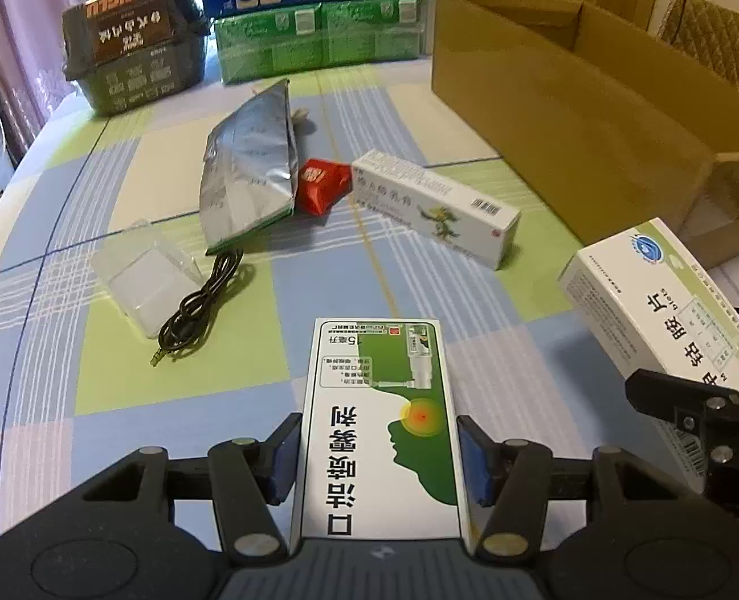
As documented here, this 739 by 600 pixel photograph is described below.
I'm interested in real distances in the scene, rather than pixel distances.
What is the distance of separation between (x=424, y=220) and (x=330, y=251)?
70 mm

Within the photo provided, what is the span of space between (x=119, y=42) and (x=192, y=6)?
0.102m

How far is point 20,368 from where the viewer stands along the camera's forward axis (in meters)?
0.237

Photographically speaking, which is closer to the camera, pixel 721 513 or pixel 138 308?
pixel 721 513

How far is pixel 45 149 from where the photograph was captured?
43.2cm

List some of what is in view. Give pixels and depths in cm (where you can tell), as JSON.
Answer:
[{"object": "tablecloth", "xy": [106, 197], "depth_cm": 35.1}, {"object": "green box", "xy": [379, 430], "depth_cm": 13.9}, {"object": "white box", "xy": [670, 322], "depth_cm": 14.7}, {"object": "cardboard box", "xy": [590, 128], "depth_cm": 24.4}, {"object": "long box", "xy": [436, 208], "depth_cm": 28.0}, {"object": "clear plastic tray", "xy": [146, 282]}]

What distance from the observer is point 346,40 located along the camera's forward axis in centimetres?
46.8

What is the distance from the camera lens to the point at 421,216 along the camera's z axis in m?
0.294

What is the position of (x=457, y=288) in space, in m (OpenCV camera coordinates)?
(0.057, -0.008, 0.274)

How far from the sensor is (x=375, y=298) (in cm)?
27.0

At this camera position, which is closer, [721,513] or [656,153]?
[721,513]

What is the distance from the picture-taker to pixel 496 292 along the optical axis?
0.271 m

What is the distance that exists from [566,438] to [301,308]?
17.6 centimetres

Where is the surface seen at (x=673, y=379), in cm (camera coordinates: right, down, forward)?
(11.3, 2.8, 12.7)

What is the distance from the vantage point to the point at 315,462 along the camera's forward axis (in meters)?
0.130

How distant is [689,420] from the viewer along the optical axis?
0.117 m

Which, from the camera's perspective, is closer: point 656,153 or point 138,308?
point 656,153

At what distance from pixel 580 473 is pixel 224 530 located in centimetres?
7.9
